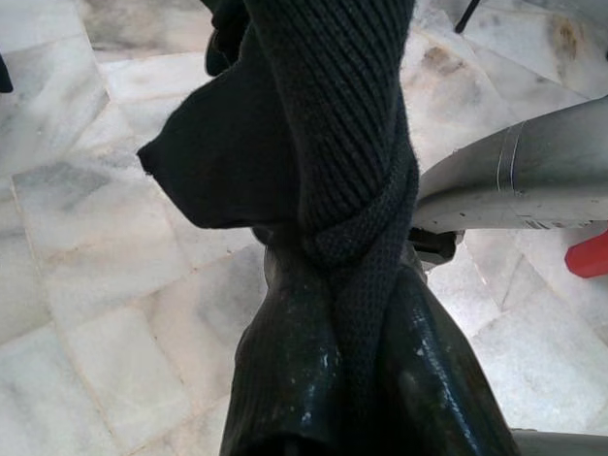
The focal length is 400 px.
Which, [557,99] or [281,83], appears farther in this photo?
[557,99]

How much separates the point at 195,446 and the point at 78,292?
37.2 cm

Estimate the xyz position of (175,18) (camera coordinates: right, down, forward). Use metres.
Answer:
(-0.330, -0.534, 1.003)

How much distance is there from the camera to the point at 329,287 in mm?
65

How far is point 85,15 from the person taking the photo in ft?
3.214

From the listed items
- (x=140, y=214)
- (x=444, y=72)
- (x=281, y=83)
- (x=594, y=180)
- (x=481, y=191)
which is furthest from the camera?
(x=444, y=72)

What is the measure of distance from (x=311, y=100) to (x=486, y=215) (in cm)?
33.7

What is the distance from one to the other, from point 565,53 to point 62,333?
1.440 m

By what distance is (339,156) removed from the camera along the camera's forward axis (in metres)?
0.061

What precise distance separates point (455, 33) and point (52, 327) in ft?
3.987

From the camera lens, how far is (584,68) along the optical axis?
1.099 m

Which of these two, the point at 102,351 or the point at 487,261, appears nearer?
the point at 102,351

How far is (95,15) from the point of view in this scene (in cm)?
98.2

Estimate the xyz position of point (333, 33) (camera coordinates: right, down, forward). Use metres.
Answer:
(0.004, -0.029, 0.058)

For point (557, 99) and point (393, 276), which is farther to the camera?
point (557, 99)

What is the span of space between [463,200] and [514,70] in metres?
0.928

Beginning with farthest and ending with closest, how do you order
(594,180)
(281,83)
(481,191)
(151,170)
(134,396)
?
(134,396), (481,191), (594,180), (151,170), (281,83)

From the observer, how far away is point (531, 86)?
3.480 feet

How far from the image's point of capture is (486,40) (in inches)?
43.34

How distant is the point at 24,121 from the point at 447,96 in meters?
1.015

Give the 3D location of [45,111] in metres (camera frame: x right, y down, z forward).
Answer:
(-0.588, -0.265, 0.894)

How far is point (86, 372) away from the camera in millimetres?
732

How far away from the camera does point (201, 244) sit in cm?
83.2
